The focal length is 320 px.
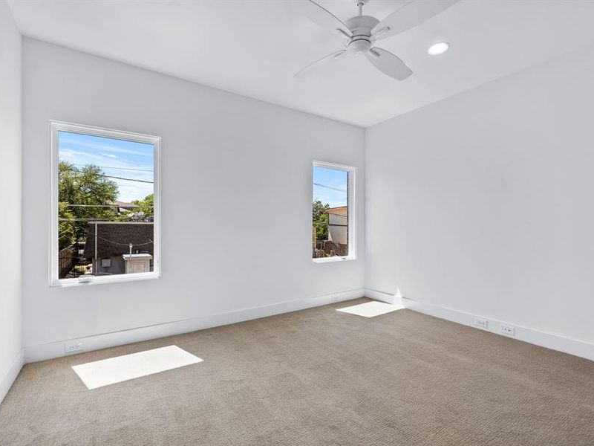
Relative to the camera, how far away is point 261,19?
2542mm

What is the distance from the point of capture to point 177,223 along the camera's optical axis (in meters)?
3.55

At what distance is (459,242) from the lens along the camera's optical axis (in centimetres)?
390

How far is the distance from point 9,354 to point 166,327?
4.16 feet

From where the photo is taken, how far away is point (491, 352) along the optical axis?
2978mm

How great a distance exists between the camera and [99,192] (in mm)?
3215

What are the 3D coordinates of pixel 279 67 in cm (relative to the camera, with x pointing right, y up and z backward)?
(-18, 160, -330)

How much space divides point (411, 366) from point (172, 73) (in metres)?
3.73

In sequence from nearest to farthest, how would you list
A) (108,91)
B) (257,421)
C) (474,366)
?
(257,421) → (474,366) → (108,91)

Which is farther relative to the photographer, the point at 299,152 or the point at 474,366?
the point at 299,152

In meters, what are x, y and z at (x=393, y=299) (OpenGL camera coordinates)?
(1.44, -1.15, -4.73)

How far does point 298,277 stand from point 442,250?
1955 millimetres

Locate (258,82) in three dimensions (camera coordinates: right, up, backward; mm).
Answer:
(-440, 1596, -3671)

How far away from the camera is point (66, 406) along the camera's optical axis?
7.16 feet

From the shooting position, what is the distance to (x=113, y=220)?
3.29 m

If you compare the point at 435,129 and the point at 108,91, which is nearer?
the point at 108,91

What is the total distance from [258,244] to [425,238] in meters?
2.26

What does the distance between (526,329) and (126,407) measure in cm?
367

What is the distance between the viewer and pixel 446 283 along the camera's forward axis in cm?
403

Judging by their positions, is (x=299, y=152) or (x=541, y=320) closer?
(x=541, y=320)

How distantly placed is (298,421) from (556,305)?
2.77 m

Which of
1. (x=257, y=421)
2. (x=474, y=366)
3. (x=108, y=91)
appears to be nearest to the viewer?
(x=257, y=421)

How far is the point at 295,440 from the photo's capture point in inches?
71.1
